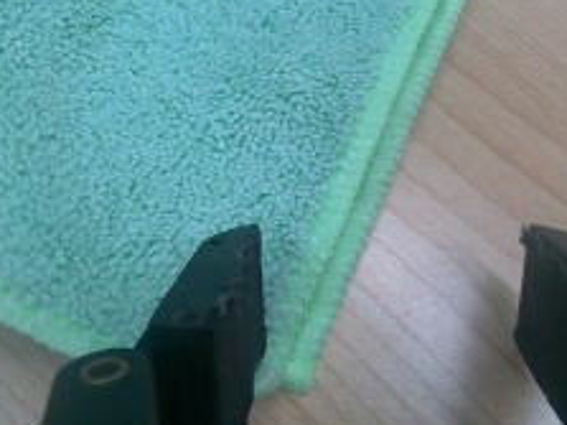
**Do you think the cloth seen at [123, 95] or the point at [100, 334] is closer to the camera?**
the point at [100, 334]

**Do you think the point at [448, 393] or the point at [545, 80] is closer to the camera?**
the point at [448, 393]

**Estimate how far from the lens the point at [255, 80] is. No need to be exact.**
approximately 12 cm

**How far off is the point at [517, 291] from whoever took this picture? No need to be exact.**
approximately 11 cm

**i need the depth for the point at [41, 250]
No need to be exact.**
approximately 10 cm

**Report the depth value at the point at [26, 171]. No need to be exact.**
approximately 11 cm

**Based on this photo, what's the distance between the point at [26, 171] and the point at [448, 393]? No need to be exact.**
approximately 9 cm

